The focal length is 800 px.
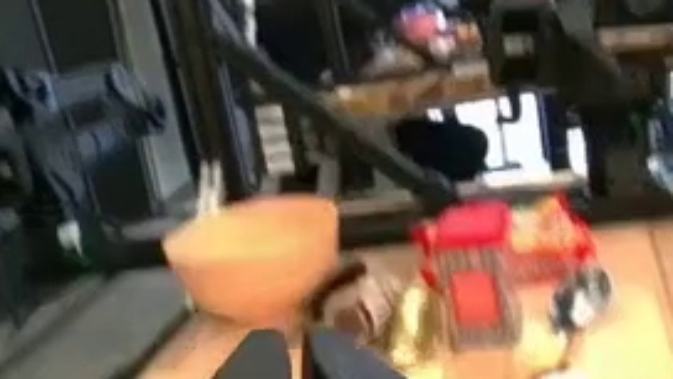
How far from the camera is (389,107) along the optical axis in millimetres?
1840

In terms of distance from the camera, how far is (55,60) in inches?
140.64

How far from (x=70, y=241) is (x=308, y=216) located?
34.7cm

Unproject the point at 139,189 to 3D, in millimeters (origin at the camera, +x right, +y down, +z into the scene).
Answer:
(-1007, -1, 4033)

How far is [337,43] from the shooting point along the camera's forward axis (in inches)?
78.23

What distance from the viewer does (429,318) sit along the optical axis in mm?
567

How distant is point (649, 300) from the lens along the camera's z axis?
22.73 inches

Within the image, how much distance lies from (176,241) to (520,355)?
0.30 meters

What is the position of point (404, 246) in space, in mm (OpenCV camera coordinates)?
(62, 54, 778)

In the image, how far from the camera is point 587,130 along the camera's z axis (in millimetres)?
729

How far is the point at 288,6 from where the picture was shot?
6.958 feet

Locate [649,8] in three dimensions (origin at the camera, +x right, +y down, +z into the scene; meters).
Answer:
(0.204, -0.119, 0.569)

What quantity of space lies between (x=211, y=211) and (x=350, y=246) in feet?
0.49

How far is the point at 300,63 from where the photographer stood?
210.6 cm

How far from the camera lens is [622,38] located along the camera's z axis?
56.8 cm

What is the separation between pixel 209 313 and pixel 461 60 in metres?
1.31

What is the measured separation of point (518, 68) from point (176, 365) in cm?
33.2
